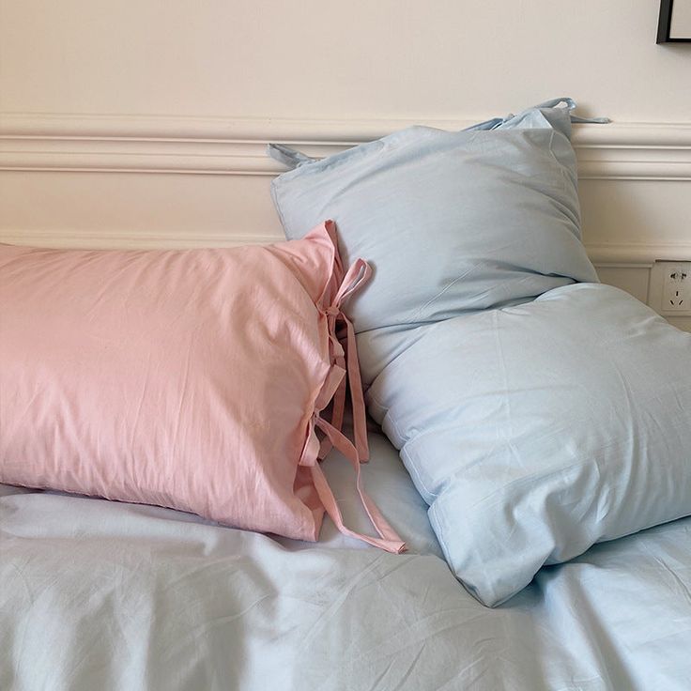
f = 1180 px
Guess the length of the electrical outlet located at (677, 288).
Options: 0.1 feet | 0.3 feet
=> 0.3 feet
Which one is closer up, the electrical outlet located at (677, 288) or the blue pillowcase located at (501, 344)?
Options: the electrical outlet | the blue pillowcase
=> the blue pillowcase
